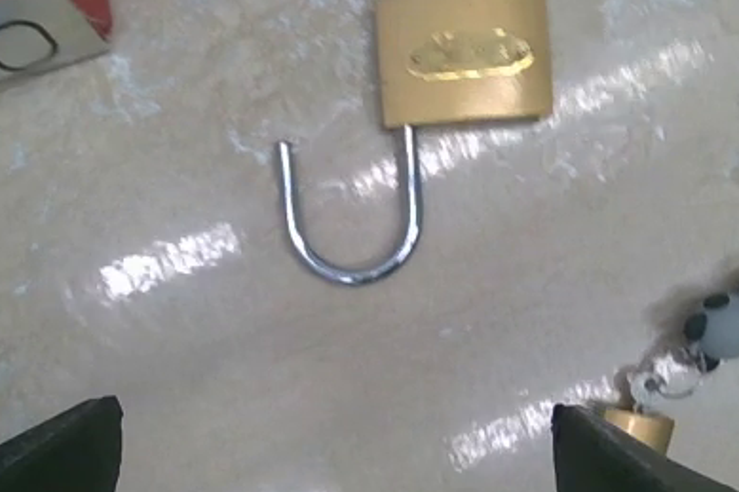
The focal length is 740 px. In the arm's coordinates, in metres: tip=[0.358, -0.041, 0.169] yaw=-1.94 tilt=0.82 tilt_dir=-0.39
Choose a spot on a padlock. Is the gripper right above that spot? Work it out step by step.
Padlock: pixel (462, 52)
Going straight down, the gripper lands at: (343, 348)
Error right in the picture ≈ 0.046 m
Error up in the picture ≈ 0.114 m
Picture right, in the arm's axes = (cos(yaw), sin(yaw)) = (cos(-1.94), sin(-1.94)) = (-0.361, -0.933)
Picture up, in the arm's axes = (-sin(yaw), cos(yaw)) = (0.933, -0.361)
Move = error right * picture right + error up * picture up = 0.046 * (-0.361, -0.933) + 0.114 * (0.933, -0.361) = (0.090, -0.084) m
Goal = tip + move = (0.358, -0.041) + (0.090, -0.084) = (0.448, -0.125) m
Distance to move = sqrt(0.090^2 + (-0.084)^2) = 0.123 m
Lined up (within 0.02 m)? 0.123 >= 0.02, so no
